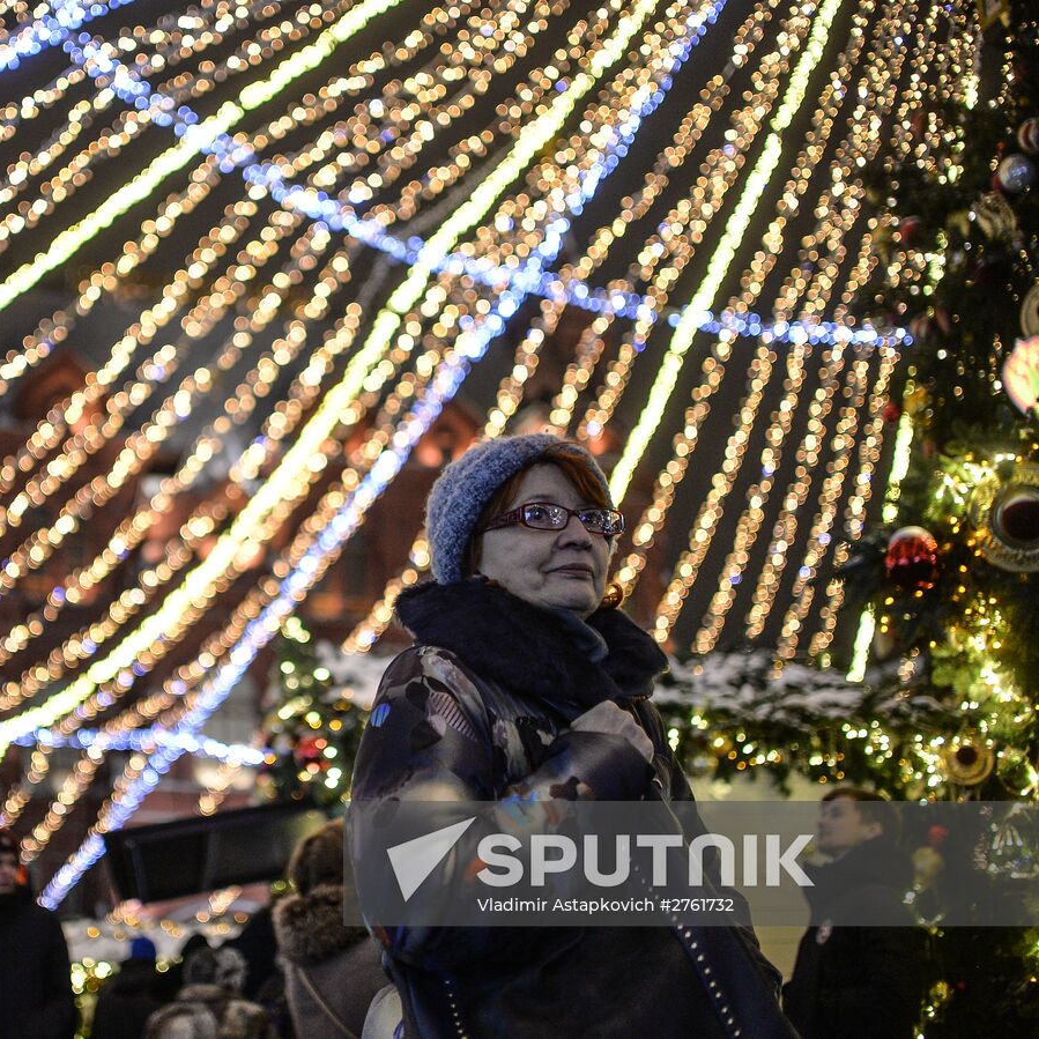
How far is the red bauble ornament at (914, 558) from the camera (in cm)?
516.4
